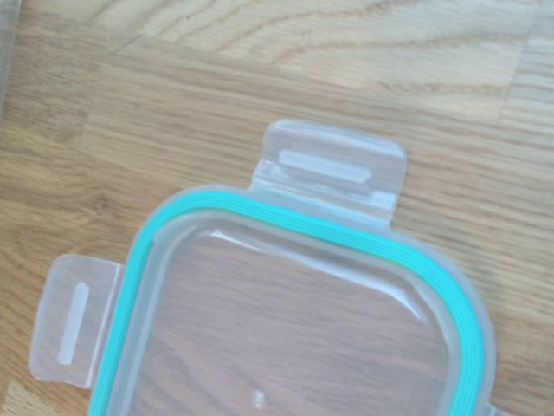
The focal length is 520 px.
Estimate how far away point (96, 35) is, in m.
0.210
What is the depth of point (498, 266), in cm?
15.1
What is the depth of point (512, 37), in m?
0.152
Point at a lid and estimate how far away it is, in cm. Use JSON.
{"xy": [273, 298], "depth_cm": 17.5}
